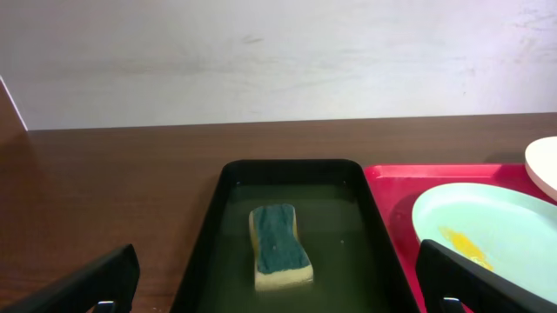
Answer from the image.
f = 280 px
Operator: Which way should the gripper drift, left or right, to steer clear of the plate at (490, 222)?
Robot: left
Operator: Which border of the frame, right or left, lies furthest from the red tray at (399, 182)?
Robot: left
